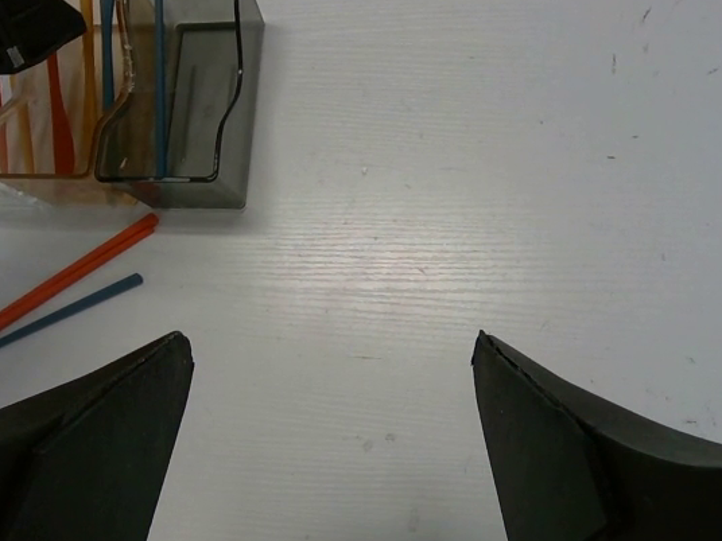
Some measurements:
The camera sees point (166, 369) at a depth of 13 cm.
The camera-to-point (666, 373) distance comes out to 31 cm.
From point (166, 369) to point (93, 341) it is 28 cm.
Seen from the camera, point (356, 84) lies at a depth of 38 cm.
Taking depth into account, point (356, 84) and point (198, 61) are 12 cm apart.
